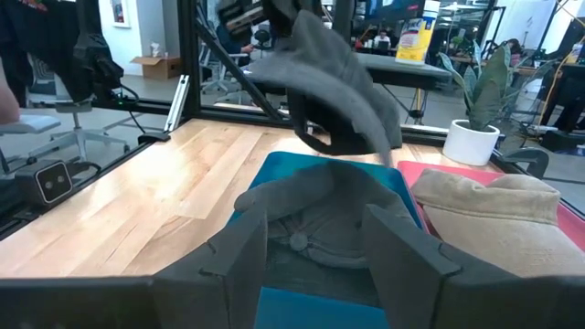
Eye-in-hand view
Does the camera see the point at (138, 227) from a shorter distance than the point at (211, 250)? True or false?

False

Does the camera see the point at (188, 176) from a shorter distance than the point at (21, 219)? True or false?

False

Does the camera see the point at (573, 186) from a shorter distance than the point at (486, 269)? True or false?

False

Say the depth of the point at (147, 154). Answer in inches. Leave out the unit.

21.5

Estimate the real-world distance between the point at (486, 269) and the point at (211, 250). Answer in inches. Leave out the unit.

2.4

Give me the direct distance from the point at (147, 154) to the point at (188, 176). Answer in inches. Leave out the unit.

4.8

Give an estimate of the distance between the point at (21, 219) and the point at (573, 186). Answer in inches. Leave out the unit.

139.6

